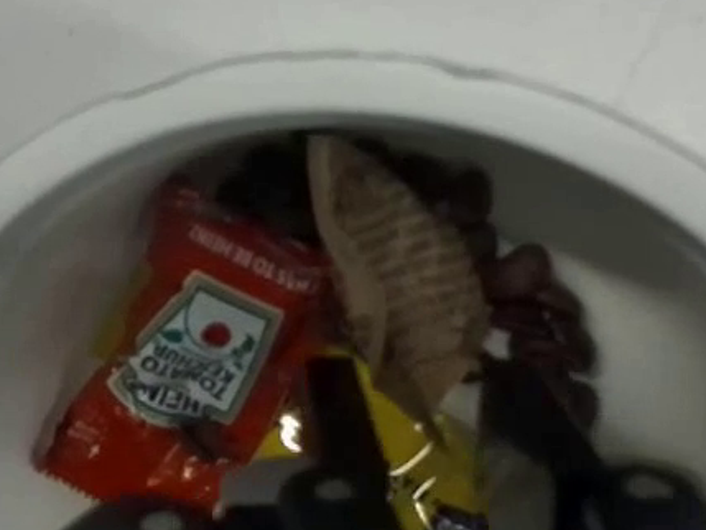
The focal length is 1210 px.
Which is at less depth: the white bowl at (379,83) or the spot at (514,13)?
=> the white bowl at (379,83)
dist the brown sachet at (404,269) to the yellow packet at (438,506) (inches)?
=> approximately 1.7 inches
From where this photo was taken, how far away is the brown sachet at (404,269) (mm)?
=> approximately 180 millimetres
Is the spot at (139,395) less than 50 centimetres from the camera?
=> yep
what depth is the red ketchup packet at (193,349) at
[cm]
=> approximately 18.9 centimetres
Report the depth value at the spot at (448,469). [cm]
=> approximately 19.7 centimetres
